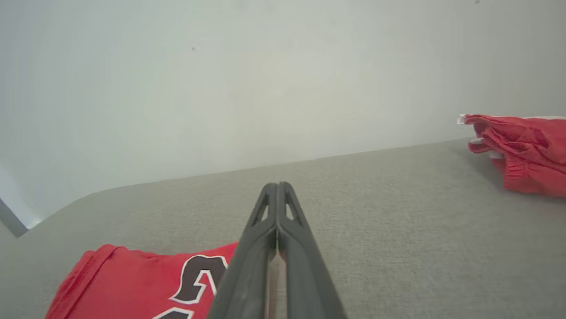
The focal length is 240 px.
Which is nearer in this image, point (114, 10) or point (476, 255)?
point (476, 255)

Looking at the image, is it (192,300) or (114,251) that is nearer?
(192,300)

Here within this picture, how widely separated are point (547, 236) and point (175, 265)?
1.081ft

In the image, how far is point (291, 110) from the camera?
1.963 ft

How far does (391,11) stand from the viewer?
0.488m

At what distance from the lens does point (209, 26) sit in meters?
0.555

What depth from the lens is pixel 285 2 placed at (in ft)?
1.680

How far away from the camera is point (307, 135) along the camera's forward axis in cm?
61.5

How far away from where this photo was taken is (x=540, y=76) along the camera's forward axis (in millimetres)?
476

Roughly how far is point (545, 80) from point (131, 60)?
933 mm

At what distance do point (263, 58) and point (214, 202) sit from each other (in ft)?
1.175

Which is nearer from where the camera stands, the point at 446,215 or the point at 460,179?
the point at 446,215

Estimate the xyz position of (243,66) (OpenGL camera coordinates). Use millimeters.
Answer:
(-91, 214, -578)

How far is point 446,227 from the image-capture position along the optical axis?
0.223m

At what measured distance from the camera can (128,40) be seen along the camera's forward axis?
0.598 meters

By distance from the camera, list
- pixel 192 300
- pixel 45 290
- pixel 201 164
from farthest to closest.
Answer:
pixel 201 164
pixel 45 290
pixel 192 300

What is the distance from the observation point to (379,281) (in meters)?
0.189

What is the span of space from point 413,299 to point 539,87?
0.598 m

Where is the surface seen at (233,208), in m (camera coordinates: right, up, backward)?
(-0.071, -0.071, -0.340)

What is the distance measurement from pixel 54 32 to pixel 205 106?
0.431 metres

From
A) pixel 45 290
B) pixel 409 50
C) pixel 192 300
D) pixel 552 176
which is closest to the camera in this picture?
pixel 192 300

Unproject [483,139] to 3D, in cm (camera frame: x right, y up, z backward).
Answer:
(24.5, 2.5, -28.7)

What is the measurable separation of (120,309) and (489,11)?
28.13 inches
